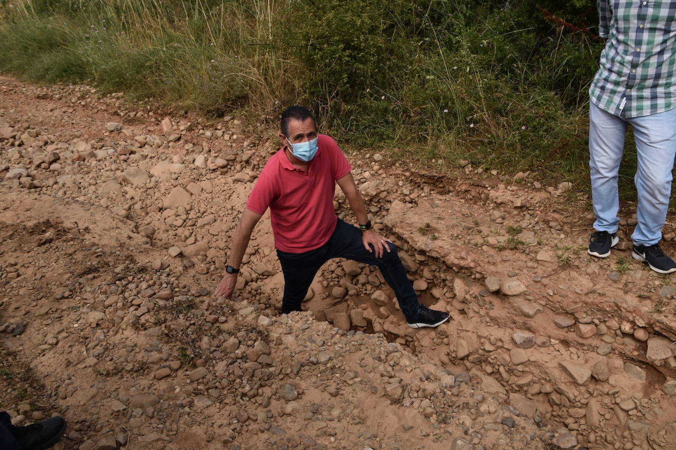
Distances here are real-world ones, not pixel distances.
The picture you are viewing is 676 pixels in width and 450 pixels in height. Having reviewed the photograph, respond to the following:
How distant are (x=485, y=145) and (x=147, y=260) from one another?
304 cm

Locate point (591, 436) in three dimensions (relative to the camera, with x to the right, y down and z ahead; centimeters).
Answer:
(150, 125, 292)

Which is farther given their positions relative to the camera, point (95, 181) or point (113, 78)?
point (113, 78)

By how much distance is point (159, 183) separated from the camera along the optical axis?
16.5 feet

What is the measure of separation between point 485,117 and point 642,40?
172cm

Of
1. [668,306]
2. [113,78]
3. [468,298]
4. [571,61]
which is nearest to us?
[668,306]

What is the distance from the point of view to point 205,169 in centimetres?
515

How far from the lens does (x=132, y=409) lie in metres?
2.62

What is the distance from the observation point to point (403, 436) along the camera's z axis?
2691 millimetres

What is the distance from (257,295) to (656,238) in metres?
3.05

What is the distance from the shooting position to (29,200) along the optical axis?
14.8 ft

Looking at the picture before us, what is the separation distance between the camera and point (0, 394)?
2646 mm

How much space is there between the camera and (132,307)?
3312mm

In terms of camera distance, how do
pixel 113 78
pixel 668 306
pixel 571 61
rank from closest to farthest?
pixel 668 306 < pixel 571 61 < pixel 113 78

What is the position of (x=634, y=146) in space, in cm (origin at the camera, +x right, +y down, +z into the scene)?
(231, -61, 386)

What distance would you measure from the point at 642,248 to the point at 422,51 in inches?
116

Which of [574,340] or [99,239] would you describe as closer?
[574,340]

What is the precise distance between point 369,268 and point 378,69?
203 centimetres

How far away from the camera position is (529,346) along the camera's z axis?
10.8 ft

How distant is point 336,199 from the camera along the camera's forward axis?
4617mm

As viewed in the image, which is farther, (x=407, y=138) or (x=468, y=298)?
(x=407, y=138)

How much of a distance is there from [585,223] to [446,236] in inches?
39.3

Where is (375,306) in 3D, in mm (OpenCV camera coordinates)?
(317, 686, 4172)
